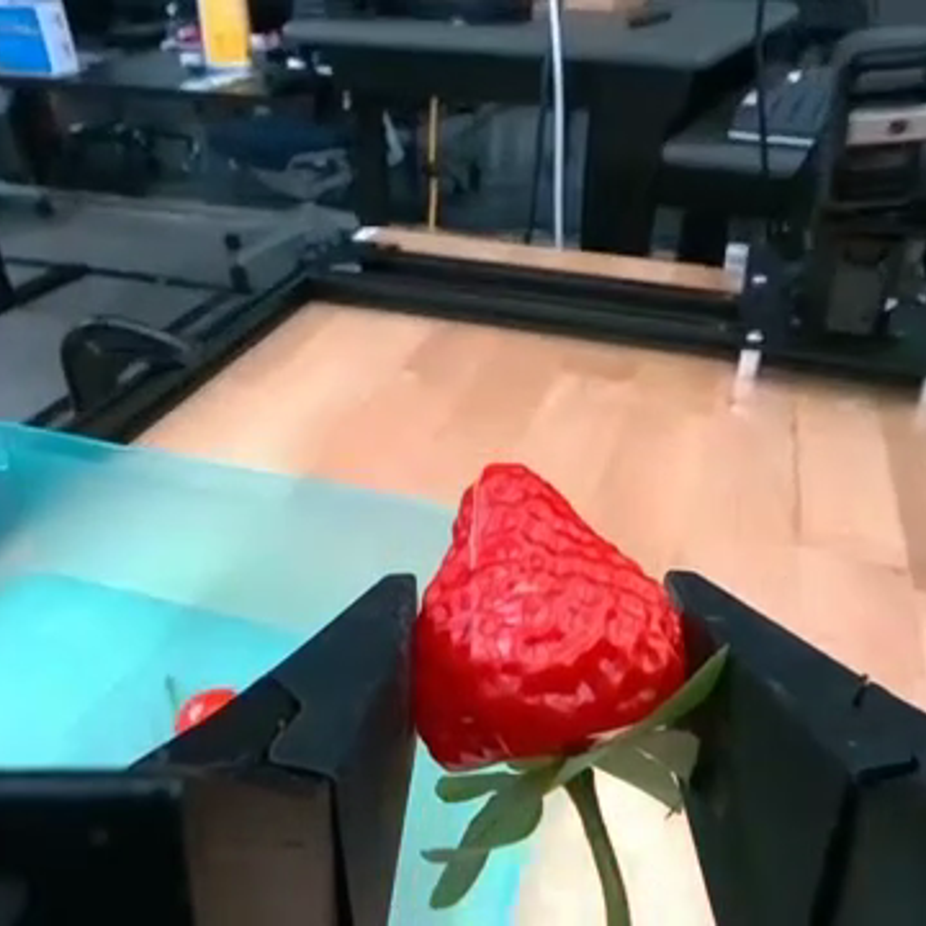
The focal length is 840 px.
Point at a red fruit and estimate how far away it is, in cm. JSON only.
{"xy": [546, 628], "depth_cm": 7.9}
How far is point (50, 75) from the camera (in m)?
1.81
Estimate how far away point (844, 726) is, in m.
0.07
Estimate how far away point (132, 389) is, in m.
0.46
